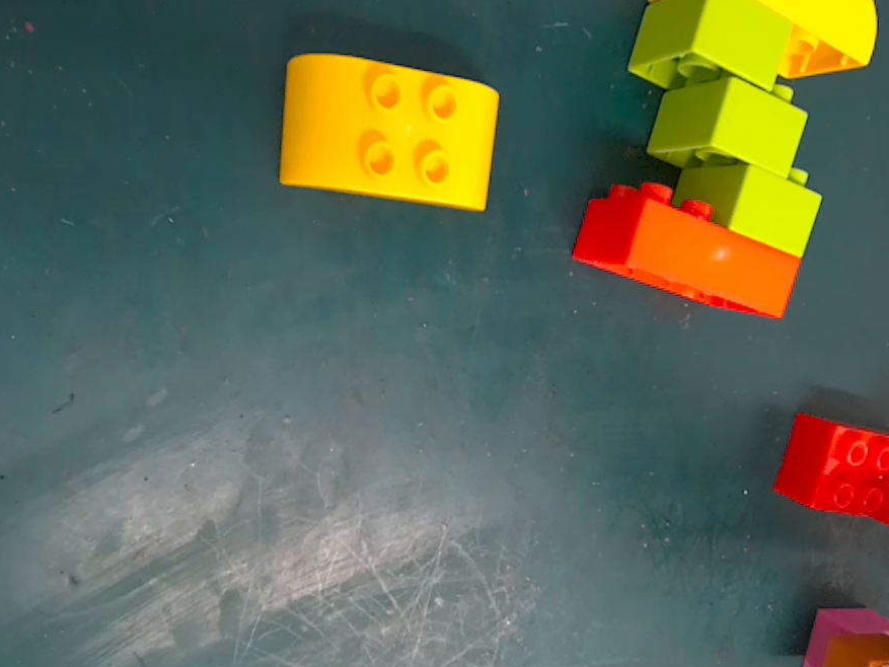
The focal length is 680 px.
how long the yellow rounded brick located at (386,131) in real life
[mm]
About 59 mm.
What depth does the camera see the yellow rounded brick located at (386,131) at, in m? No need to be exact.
About 0.18 m.
